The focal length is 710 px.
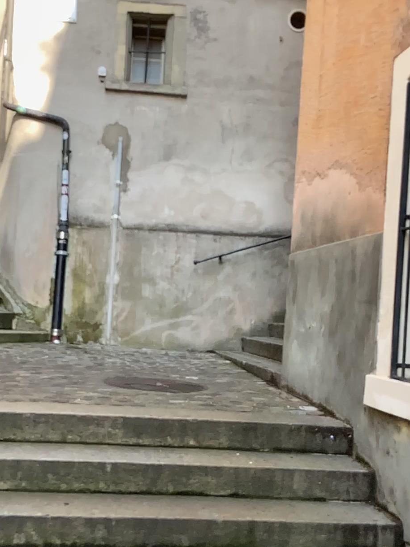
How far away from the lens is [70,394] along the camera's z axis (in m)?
4.00

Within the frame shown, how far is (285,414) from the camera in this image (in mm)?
3957

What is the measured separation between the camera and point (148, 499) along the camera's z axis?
3.19m

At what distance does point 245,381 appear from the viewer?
15.1ft

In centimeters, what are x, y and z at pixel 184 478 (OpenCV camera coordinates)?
(-9, 97, 332)

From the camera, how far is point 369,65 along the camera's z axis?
3.91 meters

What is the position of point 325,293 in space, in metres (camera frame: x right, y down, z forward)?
(0.72, 0.12, 4.31)

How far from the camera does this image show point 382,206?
11.8 feet

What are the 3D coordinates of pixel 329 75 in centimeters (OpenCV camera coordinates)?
(79, -126, 461)

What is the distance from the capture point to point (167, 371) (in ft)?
15.6

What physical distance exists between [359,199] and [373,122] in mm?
410

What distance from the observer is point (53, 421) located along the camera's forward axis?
3.64 m

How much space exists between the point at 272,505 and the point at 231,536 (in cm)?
25

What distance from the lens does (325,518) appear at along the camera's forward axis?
3138mm
